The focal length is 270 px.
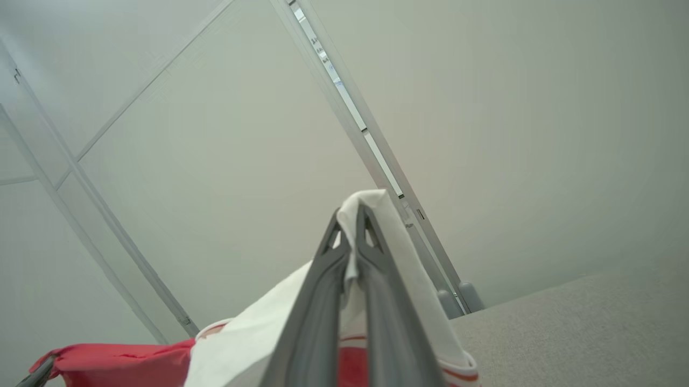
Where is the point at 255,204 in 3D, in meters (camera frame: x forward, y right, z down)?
(0.865, -0.289, 0.039)

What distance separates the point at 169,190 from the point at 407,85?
0.868 meters

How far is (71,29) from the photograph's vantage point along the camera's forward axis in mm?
862

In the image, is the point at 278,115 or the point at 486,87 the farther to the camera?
the point at 278,115

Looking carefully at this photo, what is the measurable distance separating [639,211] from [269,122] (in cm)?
97.9

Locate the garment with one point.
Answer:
[253, 344]

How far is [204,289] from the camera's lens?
3.328ft

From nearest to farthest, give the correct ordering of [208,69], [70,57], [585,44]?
[585,44], [208,69], [70,57]

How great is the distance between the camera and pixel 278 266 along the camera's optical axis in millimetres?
907

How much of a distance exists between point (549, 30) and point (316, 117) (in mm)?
582

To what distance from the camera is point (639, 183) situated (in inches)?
23.25

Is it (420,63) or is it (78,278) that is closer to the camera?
(420,63)

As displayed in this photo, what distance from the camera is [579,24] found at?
0.548 m

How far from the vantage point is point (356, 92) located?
2.329ft

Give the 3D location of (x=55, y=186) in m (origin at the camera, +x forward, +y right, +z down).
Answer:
(1.063, -1.219, -0.025)

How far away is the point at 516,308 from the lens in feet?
1.487

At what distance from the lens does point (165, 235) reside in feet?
3.252

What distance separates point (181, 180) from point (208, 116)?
0.256 metres
